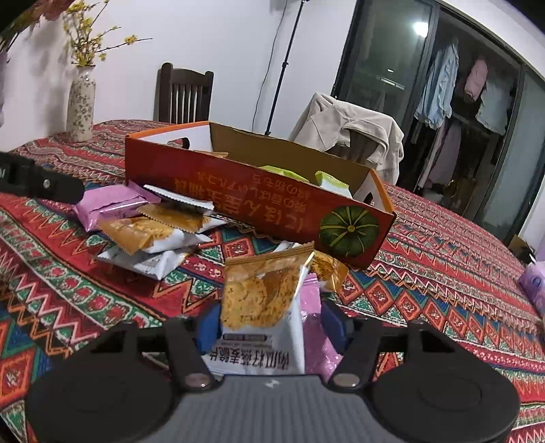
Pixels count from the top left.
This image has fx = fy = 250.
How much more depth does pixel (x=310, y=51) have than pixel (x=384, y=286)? roughly 121.5 cm
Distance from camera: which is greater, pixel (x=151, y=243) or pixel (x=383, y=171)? pixel (x=383, y=171)
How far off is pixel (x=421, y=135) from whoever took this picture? roughly 255.8 cm
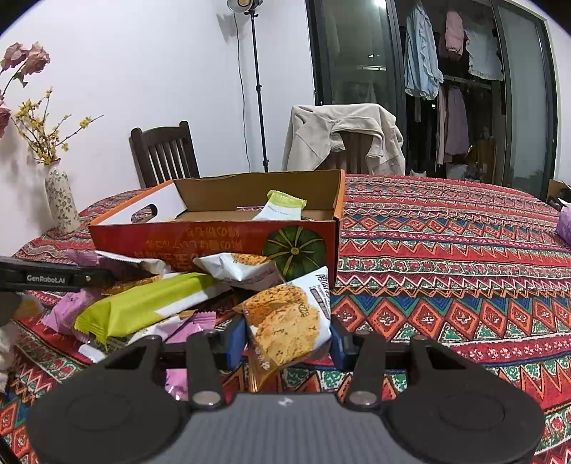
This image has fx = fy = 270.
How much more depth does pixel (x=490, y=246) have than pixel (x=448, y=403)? roughly 25.2 cm
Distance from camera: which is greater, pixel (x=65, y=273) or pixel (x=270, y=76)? pixel (x=270, y=76)
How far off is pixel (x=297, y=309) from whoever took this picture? roughly 13.2 cm
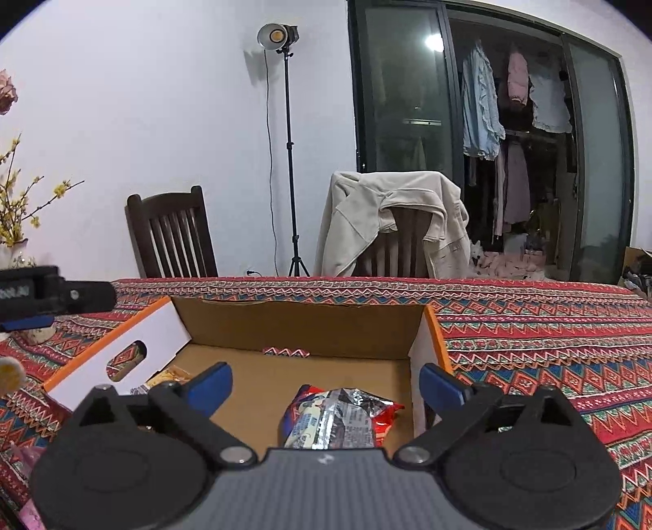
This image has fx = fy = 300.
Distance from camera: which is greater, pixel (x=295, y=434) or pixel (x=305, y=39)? pixel (x=305, y=39)
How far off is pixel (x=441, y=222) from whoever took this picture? roughly 101.9 cm
